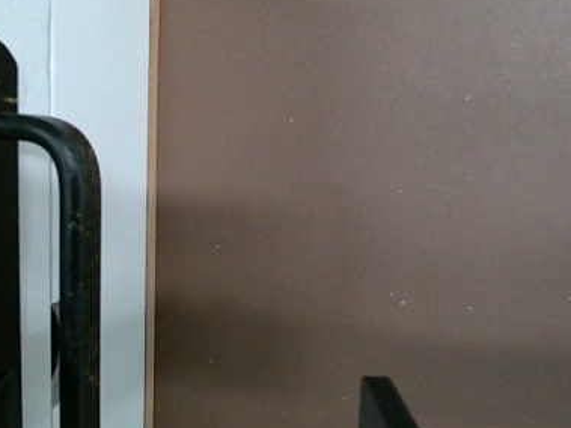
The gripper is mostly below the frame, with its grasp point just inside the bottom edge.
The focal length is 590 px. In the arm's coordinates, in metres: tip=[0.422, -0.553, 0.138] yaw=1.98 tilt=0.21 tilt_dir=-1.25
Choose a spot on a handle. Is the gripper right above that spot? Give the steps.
Handle: pixel (83, 273)
Going straight down, the gripper lands at: (264, 285)
Error right in the image ≈ -0.023 m
Error up in the image ≈ 0.042 m
Image right, in the arm's axes = (cos(yaw), sin(yaw)) = (cos(1.98), sin(1.98)) = (-0.398, 0.917)
Image up, in the arm's axes = (-sin(yaw), cos(yaw)) = (-0.917, -0.398)
Move = error right × image right + error up × image up = -0.023 × (-0.398, 0.917) + 0.042 × (-0.917, -0.398) = (-0.029, -0.038) m
Goal = tip + move = (0.422, -0.553) + (-0.029, -0.038) = (0.393, -0.591) m
Length of the move = √((-0.029)² + (-0.038)²) = 0.048 m
Lined up (within 0.02 m)? 0.048 ≥ 0.02, so no
